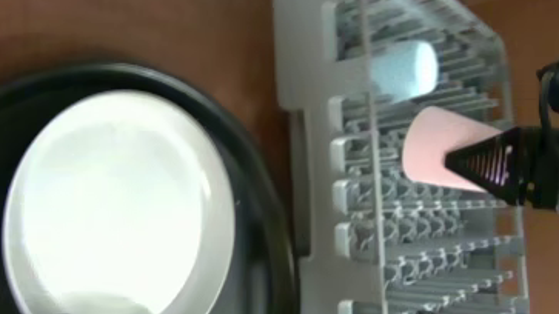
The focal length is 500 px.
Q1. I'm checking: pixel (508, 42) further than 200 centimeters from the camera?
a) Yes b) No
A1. b)

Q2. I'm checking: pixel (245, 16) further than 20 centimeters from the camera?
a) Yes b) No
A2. a)

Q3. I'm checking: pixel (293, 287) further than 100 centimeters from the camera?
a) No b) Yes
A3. a)

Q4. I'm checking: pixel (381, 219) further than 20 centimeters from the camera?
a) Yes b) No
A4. a)

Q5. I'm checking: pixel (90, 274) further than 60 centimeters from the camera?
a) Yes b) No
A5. b)

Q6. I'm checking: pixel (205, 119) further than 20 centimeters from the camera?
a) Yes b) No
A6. a)

